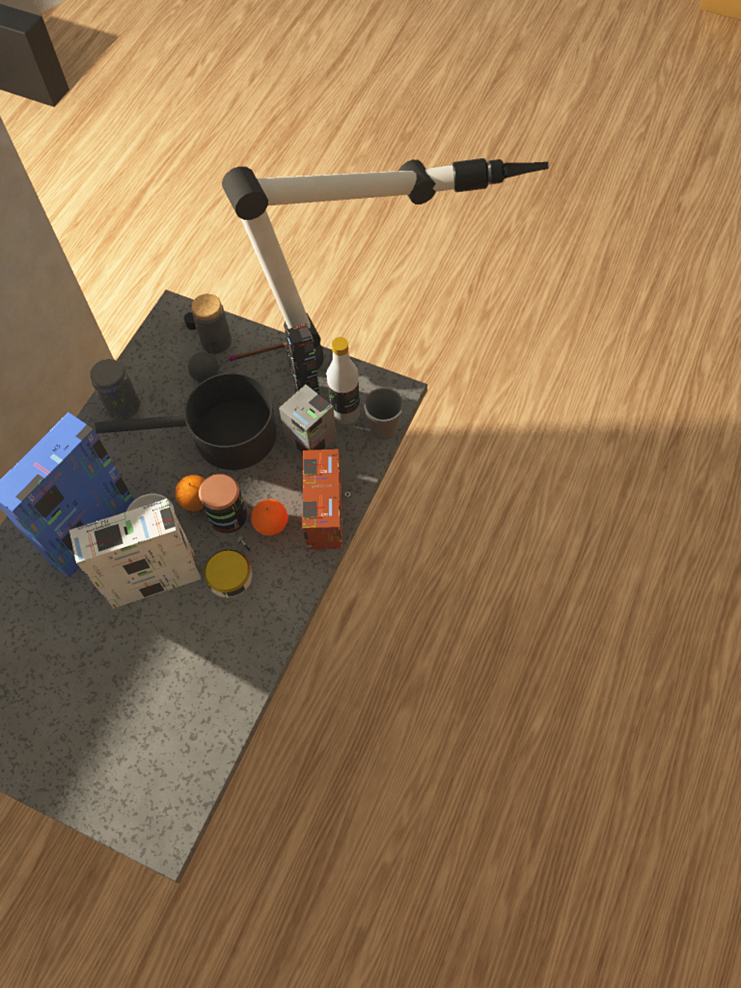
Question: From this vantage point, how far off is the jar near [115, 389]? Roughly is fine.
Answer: 1.7 m

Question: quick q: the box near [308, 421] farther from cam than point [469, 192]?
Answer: no

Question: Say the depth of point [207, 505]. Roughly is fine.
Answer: 1.6 m

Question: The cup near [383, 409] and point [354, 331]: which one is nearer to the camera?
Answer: the cup near [383, 409]

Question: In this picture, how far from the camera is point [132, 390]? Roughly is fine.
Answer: 1.8 m

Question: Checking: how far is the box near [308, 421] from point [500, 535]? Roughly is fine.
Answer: 1.1 m

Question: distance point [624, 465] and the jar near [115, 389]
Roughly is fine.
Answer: 1.6 m

